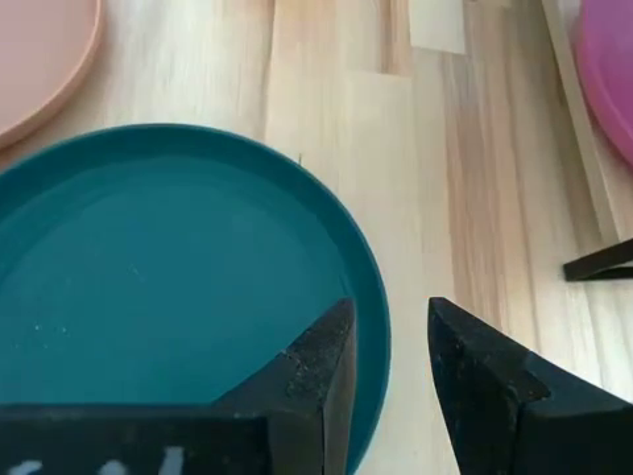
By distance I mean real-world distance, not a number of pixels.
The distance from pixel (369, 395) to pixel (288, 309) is six centimetres.
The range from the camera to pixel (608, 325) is twenty-four centimetres.
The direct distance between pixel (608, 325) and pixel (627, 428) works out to twenty-six centimetres.
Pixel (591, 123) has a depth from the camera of twenty-three centimetres.
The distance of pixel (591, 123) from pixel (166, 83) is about twenty-five centimetres.
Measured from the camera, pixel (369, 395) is nineteen centimetres away.
